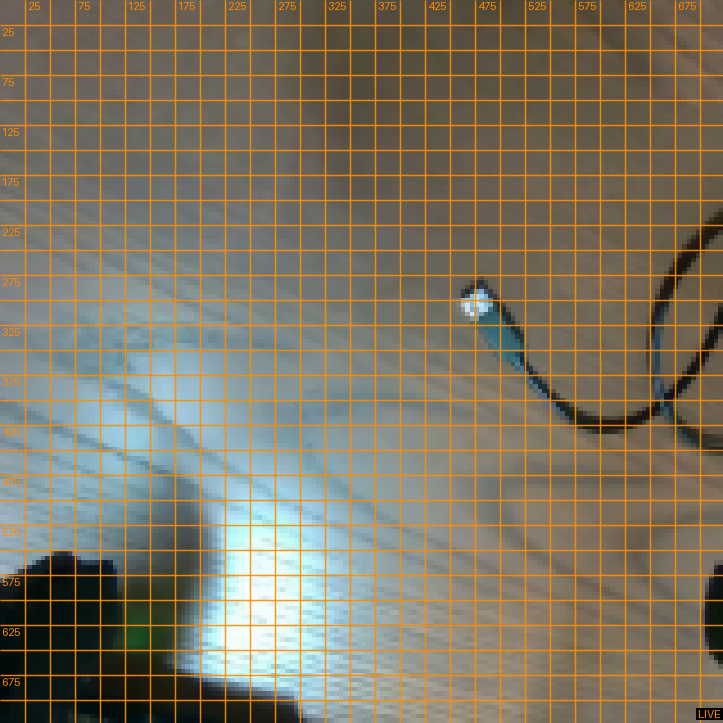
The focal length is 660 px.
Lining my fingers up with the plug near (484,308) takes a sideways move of 3.4cm to the right.
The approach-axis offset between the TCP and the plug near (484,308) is 23.0cm.
